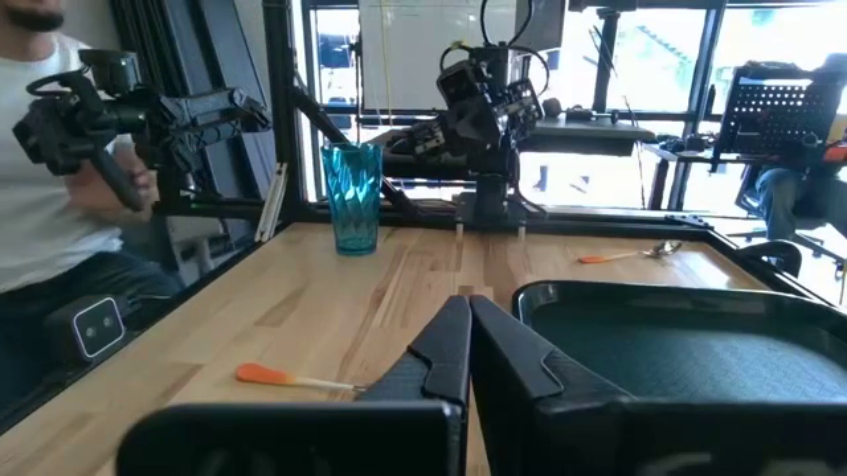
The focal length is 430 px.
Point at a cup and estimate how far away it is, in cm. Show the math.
Position in the image: (351, 160)
Edges: (352, 144), (352, 254)
Span in pixels = 254 - 144 = 110 px
Physical span ≈ 16.2 cm
Distance = focal length * physical span / span in pixels = 430 * 16.2 / 110 = 63.3 cm
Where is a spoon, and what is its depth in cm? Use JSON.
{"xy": [668, 246], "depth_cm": 69.7}
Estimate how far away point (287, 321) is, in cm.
46.7
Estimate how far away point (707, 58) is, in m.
3.27
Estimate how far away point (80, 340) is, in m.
0.38
